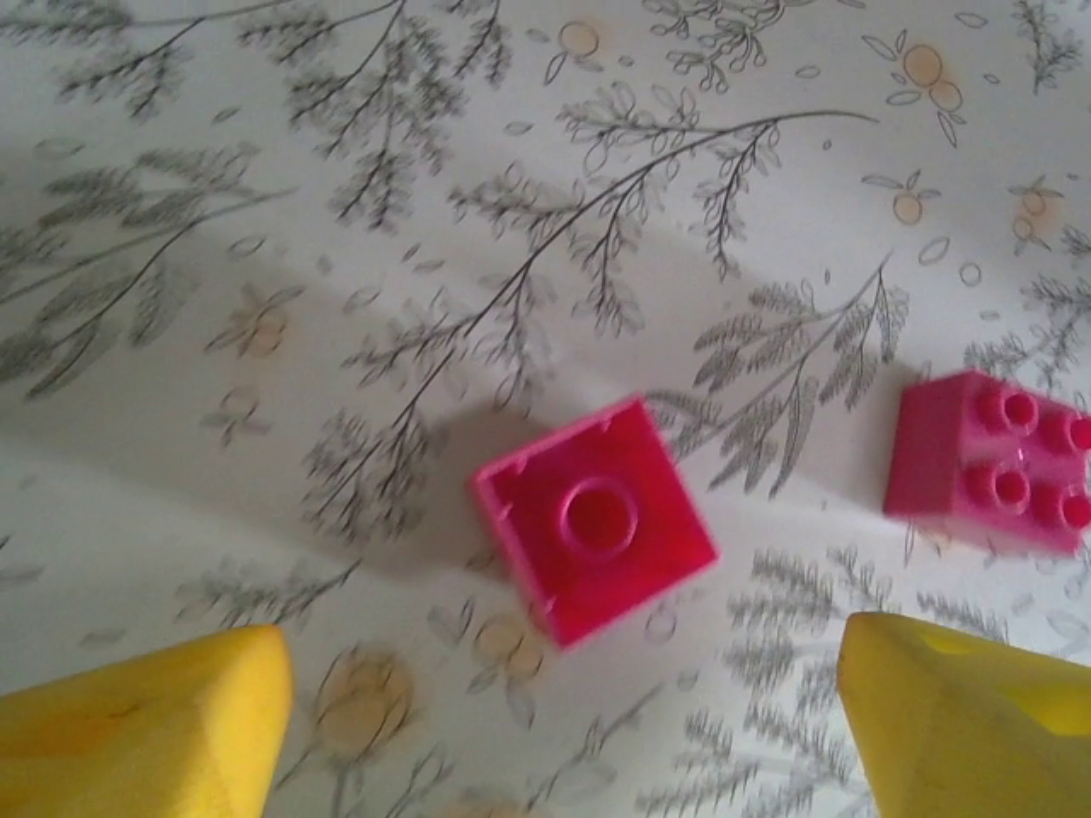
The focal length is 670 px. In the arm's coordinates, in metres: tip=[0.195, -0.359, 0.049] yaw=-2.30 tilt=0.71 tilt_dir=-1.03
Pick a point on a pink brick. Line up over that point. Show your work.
Pink brick: at (595, 542)
Going straight down, the gripper lands at: (548, 644)
Error right in the picture ≈ 0.009 m
Error up in the picture ≈ 0.016 m
Picture right, in the arm's axes = (cos(yaw), sin(yaw)) = (cos(-2.30), sin(-2.30)) = (-0.666, -0.746)
Picture up, in the arm's axes = (-sin(yaw), cos(yaw)) = (0.746, -0.666)
Move = error right · picture right + error up · picture up = 0.009 · (-0.666, -0.746) + 0.016 · (0.746, -0.666) = (0.006, -0.017) m
Goal = tip + move = (0.195, -0.359) + (0.006, -0.017) = (0.201, -0.376) m
Length of the move = √(0.006² + (-0.017)²) = 0.018 m
Lined up before the move (within 0.02 m)? 0.018 < 0.02, so yes
